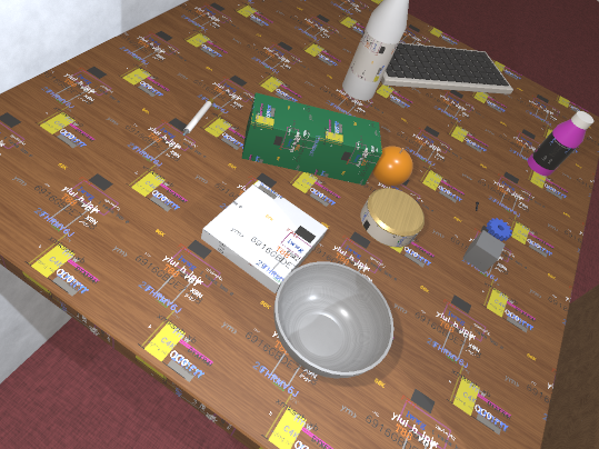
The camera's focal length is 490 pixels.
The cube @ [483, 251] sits 69 cm from the camera.
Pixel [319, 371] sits 50 cm from the camera.
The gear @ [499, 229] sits 76 cm from the camera.
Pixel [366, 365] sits 53 cm from the camera.
